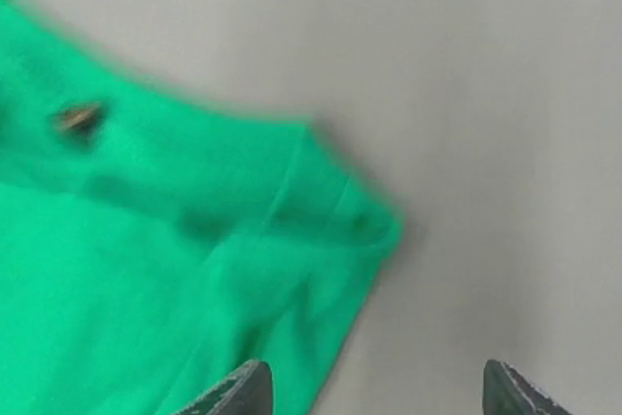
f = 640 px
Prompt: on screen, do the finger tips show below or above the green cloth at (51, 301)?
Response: Below.

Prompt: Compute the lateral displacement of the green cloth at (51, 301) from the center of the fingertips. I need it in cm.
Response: 11 centimeters to the left.

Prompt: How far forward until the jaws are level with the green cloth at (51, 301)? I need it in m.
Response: 0.05 meters.

